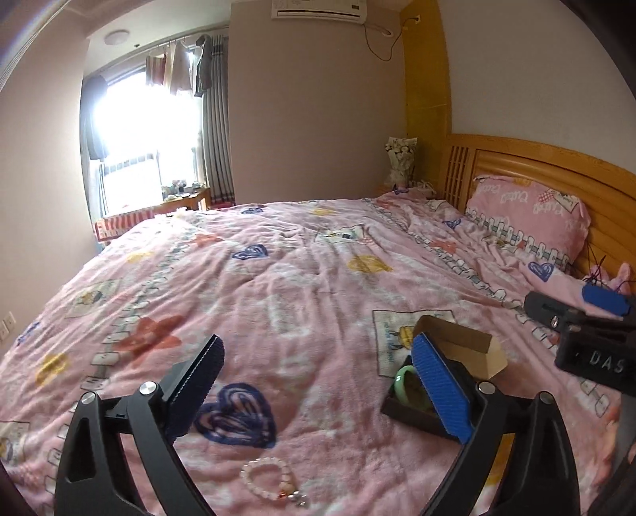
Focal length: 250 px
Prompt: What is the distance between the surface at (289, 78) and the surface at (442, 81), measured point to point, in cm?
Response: Close to 116.9 centimeters.

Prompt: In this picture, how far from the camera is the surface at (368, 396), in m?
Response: Maybe 0.313 meters.

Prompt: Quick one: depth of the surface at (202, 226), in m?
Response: The camera is 1.024 meters from the surface at (202, 226).

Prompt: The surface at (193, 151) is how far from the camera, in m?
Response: Roughly 2.139 meters from the viewpoint.

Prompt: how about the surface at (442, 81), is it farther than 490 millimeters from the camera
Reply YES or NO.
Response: YES.

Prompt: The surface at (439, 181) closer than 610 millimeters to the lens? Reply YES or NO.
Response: NO.

